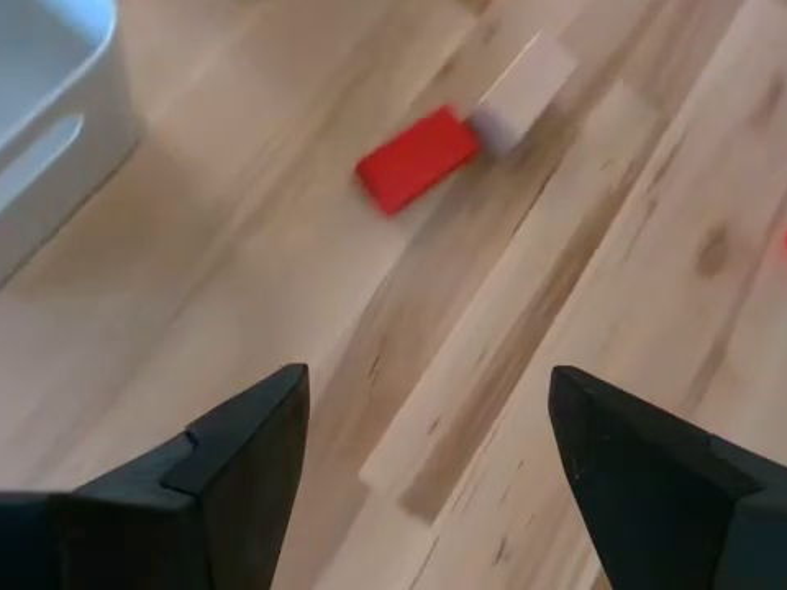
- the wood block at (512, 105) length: 65mm
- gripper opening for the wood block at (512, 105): 27mm
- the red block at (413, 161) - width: 30mm
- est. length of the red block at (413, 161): 64mm
